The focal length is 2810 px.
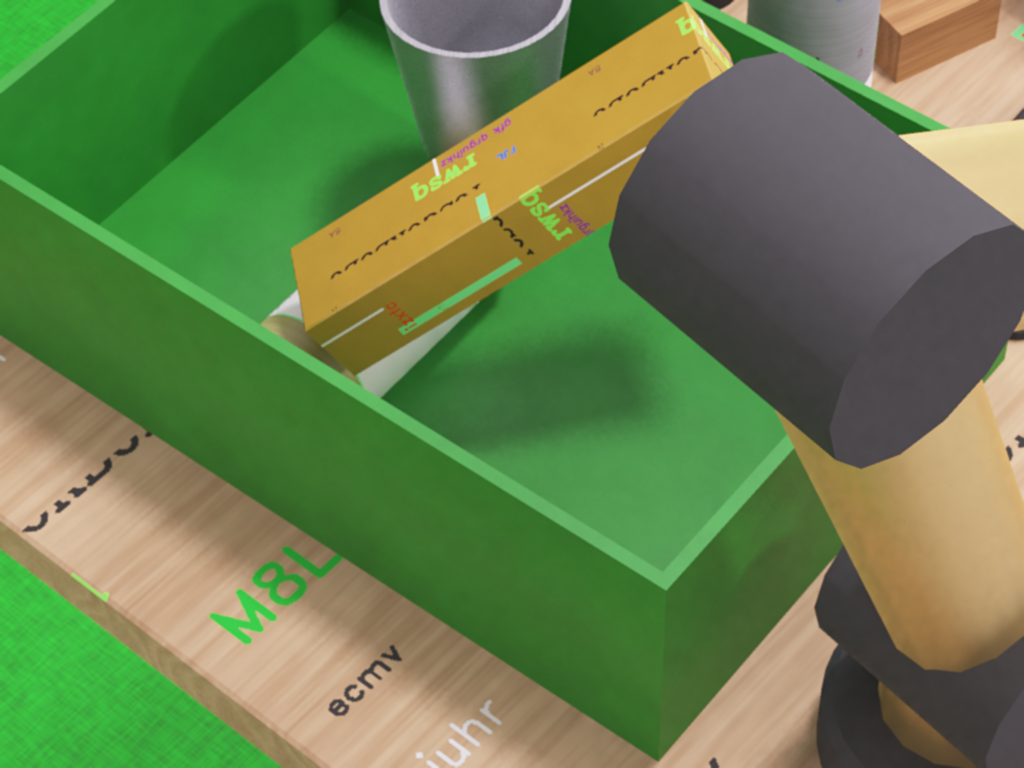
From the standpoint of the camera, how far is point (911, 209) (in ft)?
2.437

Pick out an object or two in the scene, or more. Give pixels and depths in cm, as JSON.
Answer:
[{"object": "cup", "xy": [473, 80], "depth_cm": 118.6}]

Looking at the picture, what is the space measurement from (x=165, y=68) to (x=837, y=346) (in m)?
0.612

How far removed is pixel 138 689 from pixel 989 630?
1108mm

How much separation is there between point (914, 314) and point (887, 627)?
286mm

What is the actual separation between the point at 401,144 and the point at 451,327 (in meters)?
0.134

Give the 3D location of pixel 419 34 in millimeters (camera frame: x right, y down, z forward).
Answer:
(-41, -154, 1241)

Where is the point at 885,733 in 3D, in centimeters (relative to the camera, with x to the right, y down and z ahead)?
(14.4, 13.5, 108.4)

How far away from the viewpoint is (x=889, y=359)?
74.8 centimetres

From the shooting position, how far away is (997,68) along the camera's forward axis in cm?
135.9

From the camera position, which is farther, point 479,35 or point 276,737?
point 479,35

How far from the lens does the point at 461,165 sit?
113.6 cm

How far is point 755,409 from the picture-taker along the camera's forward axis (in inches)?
48.26

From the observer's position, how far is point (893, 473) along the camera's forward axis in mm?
847

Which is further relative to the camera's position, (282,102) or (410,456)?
(282,102)

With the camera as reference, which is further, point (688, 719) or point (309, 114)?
point (309, 114)

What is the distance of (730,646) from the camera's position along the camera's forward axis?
3.680ft

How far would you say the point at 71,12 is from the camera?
2.425 meters
